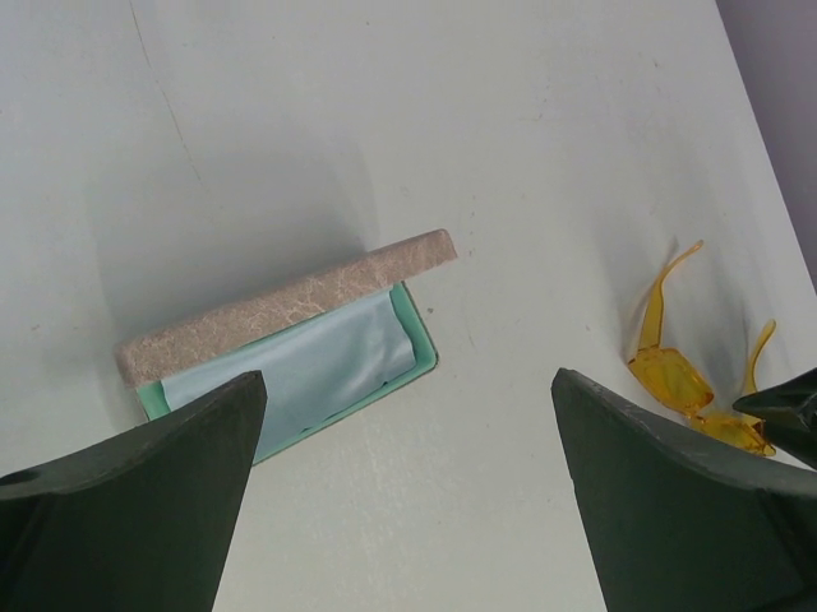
Q1. How far should I advance the hand so its fingertips are level with the pale blue cloth at [322, 364], in cm?
A1. approximately 8.0 cm

Q2. My fingers vs the pale blue cloth at [322, 364]: how far apart, left to right, in cm?
A2. left by 5.1 cm

